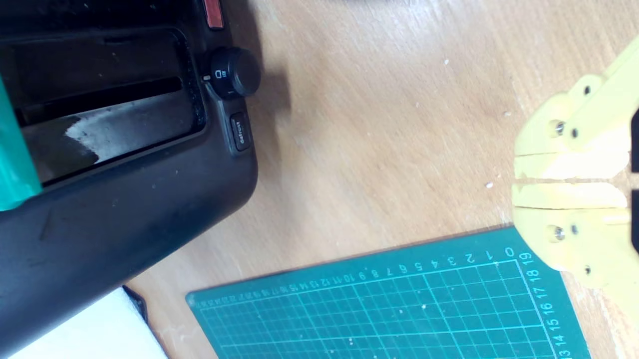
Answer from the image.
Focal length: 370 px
### depth from camera for the point at (237, 68)
26.1 cm

### What's the camera depth reading for the point at (154, 208)?
23.1 cm

### Say which is more distant from the camera: the point at (424, 160) or the point at (57, 155).
The point at (424, 160)

### How far is the point at (439, 93) from where the picture was taken?
25.6 cm

